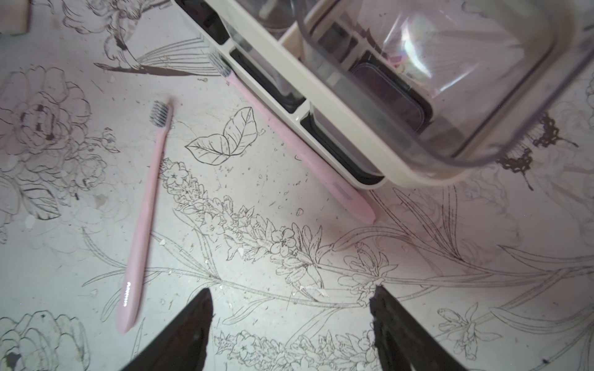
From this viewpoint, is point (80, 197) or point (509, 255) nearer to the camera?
point (509, 255)

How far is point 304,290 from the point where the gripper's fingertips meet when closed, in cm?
8.0

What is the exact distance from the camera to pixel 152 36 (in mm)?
192

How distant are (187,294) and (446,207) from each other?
222mm

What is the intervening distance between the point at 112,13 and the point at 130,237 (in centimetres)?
19.7

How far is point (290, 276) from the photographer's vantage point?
0.170 meters

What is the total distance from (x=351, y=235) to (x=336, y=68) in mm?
125

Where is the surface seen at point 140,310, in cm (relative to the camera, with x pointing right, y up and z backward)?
(-12.9, -10.2, -17.8)

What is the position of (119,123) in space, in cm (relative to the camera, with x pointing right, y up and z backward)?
(-15.7, 5.0, -19.0)

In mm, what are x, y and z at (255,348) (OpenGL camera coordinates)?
(-30, -126, -169)

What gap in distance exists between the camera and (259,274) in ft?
0.565

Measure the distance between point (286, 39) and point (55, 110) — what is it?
0.250 metres

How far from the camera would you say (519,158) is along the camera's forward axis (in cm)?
16.2

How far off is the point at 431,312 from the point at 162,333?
18.2cm

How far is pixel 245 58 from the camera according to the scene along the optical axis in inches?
6.48

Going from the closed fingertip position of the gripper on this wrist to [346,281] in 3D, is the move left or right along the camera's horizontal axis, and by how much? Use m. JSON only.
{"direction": "right", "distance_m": 0.043}

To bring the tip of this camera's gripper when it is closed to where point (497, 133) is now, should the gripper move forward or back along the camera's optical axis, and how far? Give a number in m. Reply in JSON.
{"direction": "back", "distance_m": 0.024}

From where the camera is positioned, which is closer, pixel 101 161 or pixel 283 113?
pixel 283 113

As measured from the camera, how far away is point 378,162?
8.1 cm

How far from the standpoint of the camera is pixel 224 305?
0.173 meters

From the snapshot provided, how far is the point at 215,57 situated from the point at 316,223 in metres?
0.162

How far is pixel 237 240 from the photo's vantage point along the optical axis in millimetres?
175

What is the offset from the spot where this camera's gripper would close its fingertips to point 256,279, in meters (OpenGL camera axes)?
(-0.030, -0.024, -0.077)

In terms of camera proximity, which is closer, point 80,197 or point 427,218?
point 427,218

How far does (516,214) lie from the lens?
16.0 cm
